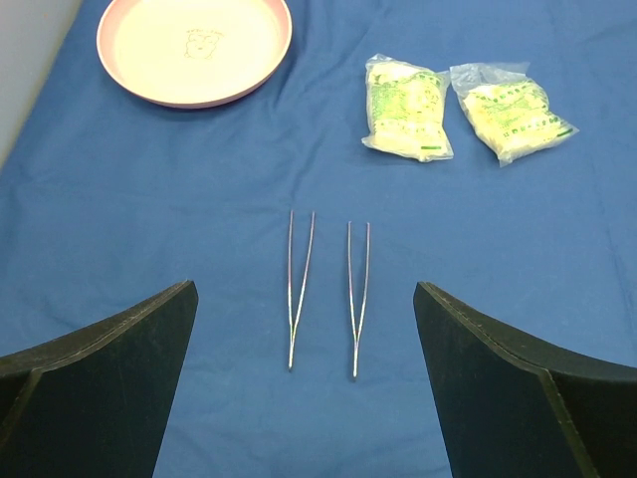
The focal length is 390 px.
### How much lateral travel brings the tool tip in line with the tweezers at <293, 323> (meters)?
Something like 0.016 meters left.

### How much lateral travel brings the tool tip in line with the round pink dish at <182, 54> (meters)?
Something like 0.147 meters left.

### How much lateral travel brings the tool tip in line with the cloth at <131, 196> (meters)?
Something like 0.168 meters left.

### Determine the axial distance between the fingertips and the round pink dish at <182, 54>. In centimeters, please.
Approximately 35.4 centimeters.

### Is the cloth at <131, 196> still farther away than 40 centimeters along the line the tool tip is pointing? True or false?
False

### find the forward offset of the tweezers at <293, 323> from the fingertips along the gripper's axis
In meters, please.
About 0.072 meters along the axis.

